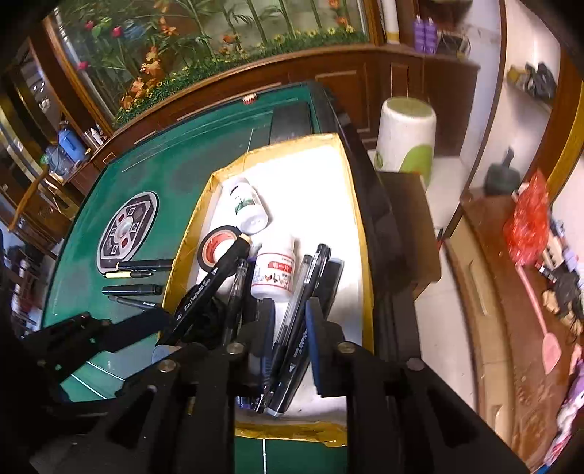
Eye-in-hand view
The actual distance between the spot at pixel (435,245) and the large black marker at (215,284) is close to 51.8 cm.
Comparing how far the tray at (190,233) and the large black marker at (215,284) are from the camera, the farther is the tray.
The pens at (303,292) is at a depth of 18.7 cm.
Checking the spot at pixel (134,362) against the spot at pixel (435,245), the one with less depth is the spot at pixel (134,362).
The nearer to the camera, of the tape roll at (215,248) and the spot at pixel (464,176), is the tape roll at (215,248).
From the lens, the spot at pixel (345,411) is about 13.4 cm away.
